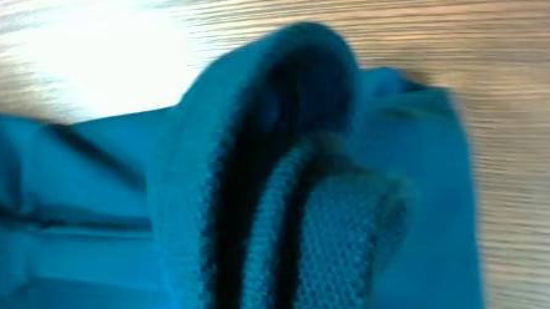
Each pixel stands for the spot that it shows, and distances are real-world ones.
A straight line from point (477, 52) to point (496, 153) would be 4.9 centimetres long.
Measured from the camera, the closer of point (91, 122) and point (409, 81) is point (409, 81).
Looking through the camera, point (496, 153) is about 19.5 centimetres away.
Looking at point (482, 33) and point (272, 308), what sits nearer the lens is point (272, 308).
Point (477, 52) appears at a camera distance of 19.5 centimetres.
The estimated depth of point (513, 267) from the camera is 19.6 centimetres.
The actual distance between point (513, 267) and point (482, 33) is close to 11.3 centimetres.
